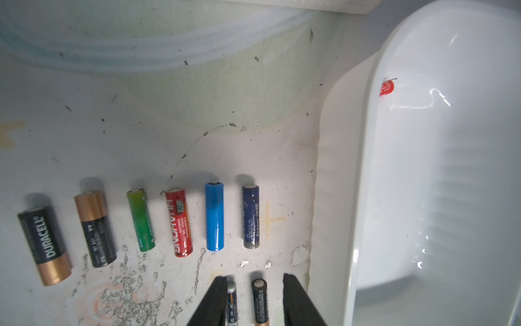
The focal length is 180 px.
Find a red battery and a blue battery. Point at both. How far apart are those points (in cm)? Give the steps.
Red battery: at (176, 199), depth ≈ 12.8 cm
Blue battery: at (214, 188), depth ≈ 13.3 cm
Gap across the image ≈ 2.6 cm
Depth gap = 13.3 − 12.8 = 0.5 cm
Distance = √(gap across the image² + depth gap²) = √(2.6² + 0.5²) = 2.6 cm
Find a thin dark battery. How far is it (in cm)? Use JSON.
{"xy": [259, 285], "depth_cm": 15.8}
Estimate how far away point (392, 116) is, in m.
0.161
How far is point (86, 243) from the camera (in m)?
0.122
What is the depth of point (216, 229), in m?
0.138
